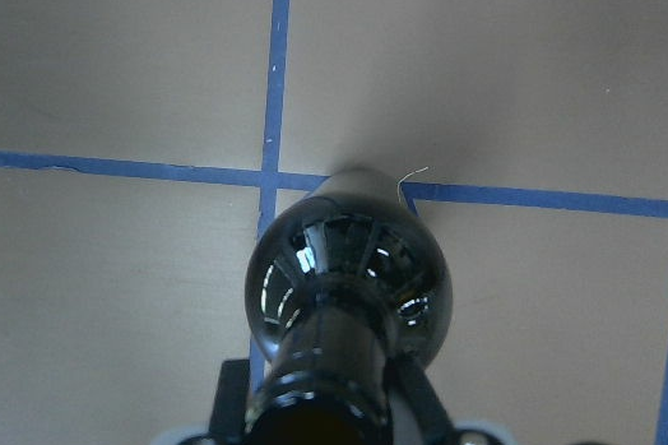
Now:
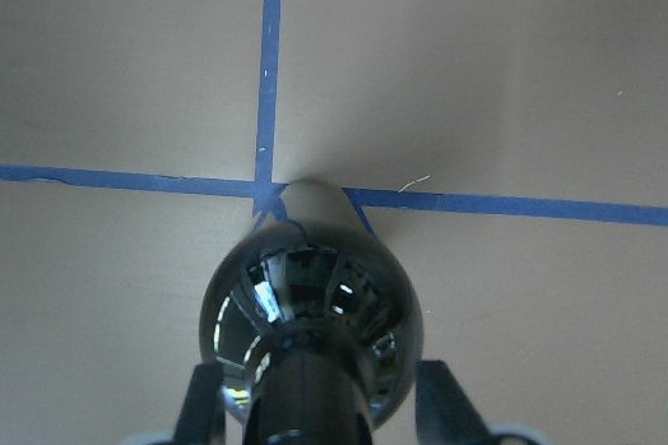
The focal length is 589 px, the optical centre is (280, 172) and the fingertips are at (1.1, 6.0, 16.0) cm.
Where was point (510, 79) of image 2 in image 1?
[510, 76]
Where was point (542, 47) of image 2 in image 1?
[539, 46]
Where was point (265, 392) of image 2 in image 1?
[292, 339]
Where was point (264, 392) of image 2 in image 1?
[291, 339]
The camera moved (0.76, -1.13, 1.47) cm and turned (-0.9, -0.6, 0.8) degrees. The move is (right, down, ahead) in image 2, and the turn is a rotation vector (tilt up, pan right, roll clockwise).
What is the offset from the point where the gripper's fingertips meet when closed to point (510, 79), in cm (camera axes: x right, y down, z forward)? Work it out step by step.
Match in image 1: (510, 76)
Lens distortion: small
With the camera's turn undone = (510, 76) rotated by (0.9, 0.6, -0.8) degrees = (516, 63)
Parallax in y = 63 - 79 = -16 px
Pixels from centre = 63 - 172 = -109 px
Depth = (focal length * move down - pixels from centre * move ahead) / parallax = (589 * (-1.13) - (-109) * 1.47) / (-16) = (-665.57 - (-160.23)) / (-16) = -505.34 / (-16) = 31.6 cm
Right of the camera = (x - centre x) * depth / focal length = (510 - 280) * 31.6 / 589 = 12.3 cm
Down from the camera = (y - centre y) * depth / focal length = (79 - 172) * 31.6 / 589 = -5.0 cm
From the fingertips = (right, down, depth) - fingertips = (12.3, -5.0, 31.6) - (1.1, 6.0, 16.0) = (11.2, -11.0, 15.6) cm
Between the fingers? no
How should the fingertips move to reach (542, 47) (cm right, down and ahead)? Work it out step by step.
Match in image 1: (539, 46)
Lens distortion: small
With the camera's turn undone = (539, 46) rotated by (0.9, 0.6, -0.8) degrees = (545, 32)
Parallax in y = 32 - 47 = -15 px
Pixels from centre = 32 - 172 = -140 px
Depth = (focal length * move down - pixels from centre * move ahead) / parallax = (589 * (-1.13) - (-140) * 1.47) / (-15) = (-665.57 - (-205.8)) / (-15) = -459.77 / (-15) = 30.7 cm
Right of the camera = (x - centre x) * depth / focal length = (542 - 280) * 30.7 / 589 = 13.7 cm
Down from the camera = (y - centre y) * depth / focal length = (47 - 172) * 30.7 / 589 = -6.5 cm
From the fingertips = (right, down, depth) - fingertips = (13.7, -6.5, 30.7) - (1.1, 6.0, 16.0) = (12.6, -12.5, 14.7) cm
Between the fingers? no
